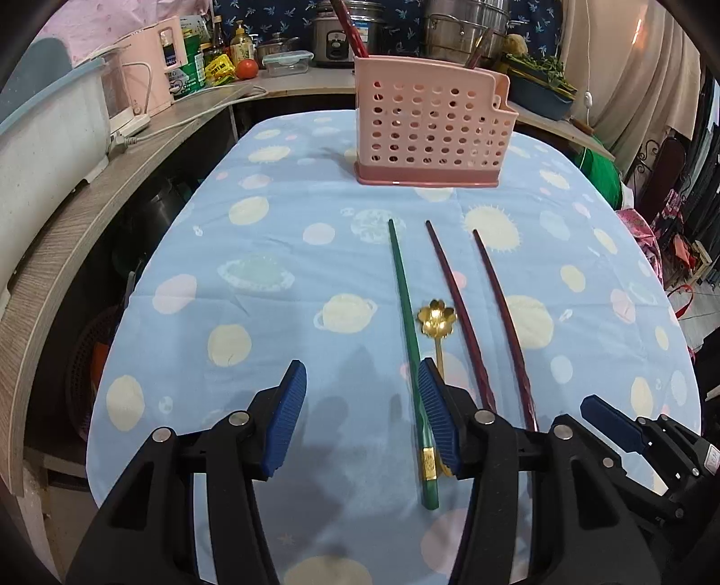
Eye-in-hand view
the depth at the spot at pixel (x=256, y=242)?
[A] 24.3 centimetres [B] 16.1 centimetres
[A] 24.3 centimetres
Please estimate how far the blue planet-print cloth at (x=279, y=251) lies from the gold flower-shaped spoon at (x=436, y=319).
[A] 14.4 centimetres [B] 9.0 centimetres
[A] 14.4 centimetres
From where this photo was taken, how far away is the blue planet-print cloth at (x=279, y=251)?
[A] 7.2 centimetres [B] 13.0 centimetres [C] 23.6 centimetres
[C] 23.6 centimetres
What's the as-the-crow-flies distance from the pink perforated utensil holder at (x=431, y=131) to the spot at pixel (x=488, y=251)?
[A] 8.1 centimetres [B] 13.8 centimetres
[B] 13.8 centimetres
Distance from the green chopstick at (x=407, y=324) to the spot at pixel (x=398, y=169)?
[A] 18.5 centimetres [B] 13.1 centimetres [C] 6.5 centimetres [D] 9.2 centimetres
[A] 18.5 centimetres
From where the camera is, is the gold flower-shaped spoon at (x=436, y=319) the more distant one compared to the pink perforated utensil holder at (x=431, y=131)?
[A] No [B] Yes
[A] No
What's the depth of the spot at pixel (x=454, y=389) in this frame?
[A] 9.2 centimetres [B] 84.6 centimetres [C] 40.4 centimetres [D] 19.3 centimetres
[A] 9.2 centimetres
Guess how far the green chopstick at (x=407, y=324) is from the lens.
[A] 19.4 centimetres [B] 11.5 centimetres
[A] 19.4 centimetres
